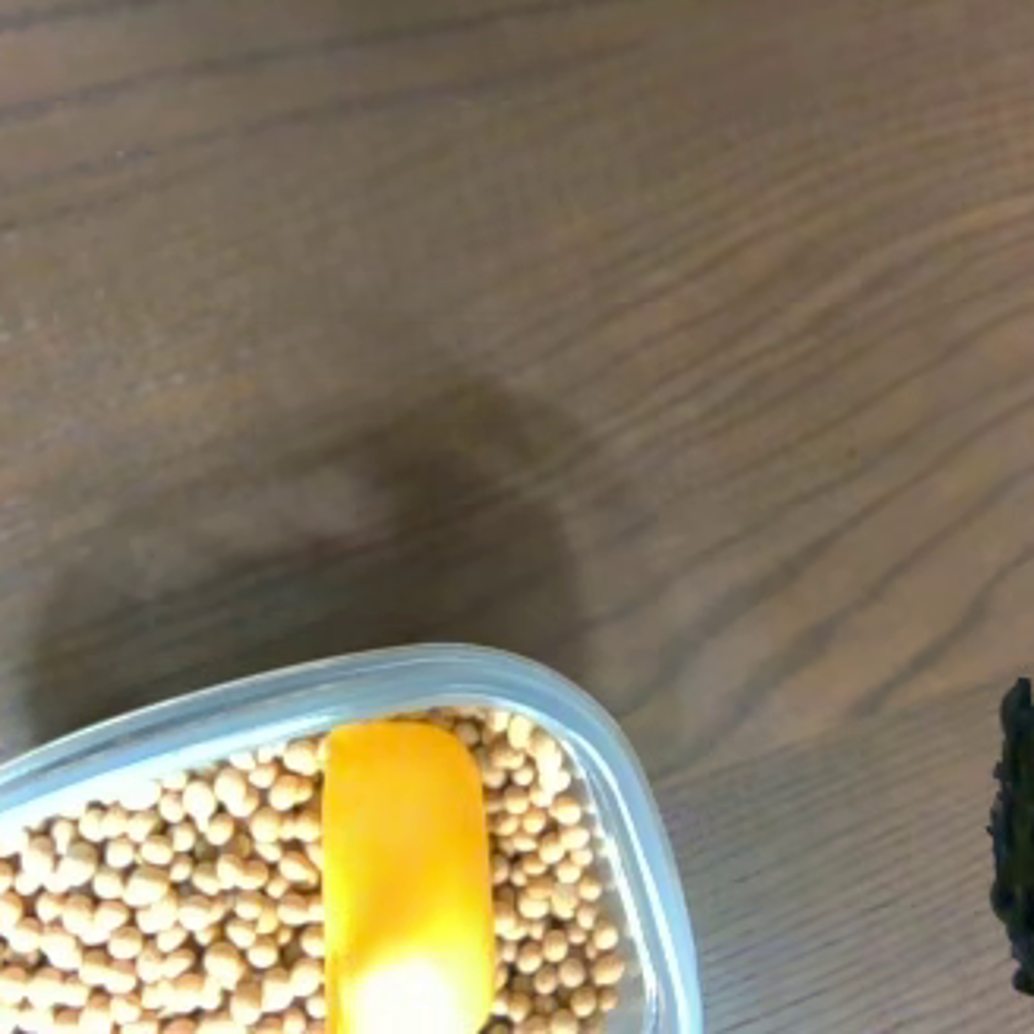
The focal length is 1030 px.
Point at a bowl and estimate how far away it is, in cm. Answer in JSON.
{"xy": [285, 704], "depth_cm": 20.5}
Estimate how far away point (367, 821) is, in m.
0.196
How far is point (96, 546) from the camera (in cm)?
26.7
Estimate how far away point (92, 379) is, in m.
0.265
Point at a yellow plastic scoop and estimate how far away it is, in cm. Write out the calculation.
Location: (411, 950)
Endpoints: (323, 877), (490, 877)
Span in the image = 490 - 323 = 167 px
Actual span ≈ 3.2 cm
Distance = focal length × actual span / span in the image = 1030 × 3.2 / 167 = 19.7 cm
